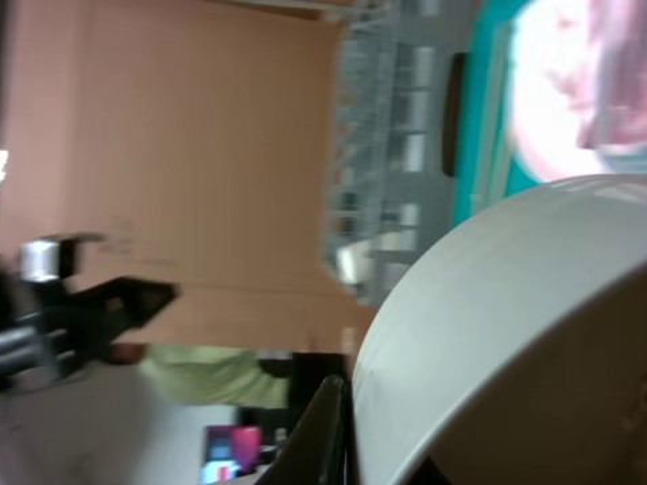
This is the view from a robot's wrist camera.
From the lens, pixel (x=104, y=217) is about 1.00 meters away.
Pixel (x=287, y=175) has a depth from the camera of 1.05 meters.
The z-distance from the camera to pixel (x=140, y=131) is 0.99 meters.
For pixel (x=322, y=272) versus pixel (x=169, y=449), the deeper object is pixel (x=169, y=449).
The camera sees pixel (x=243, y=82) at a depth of 1.01 meters.
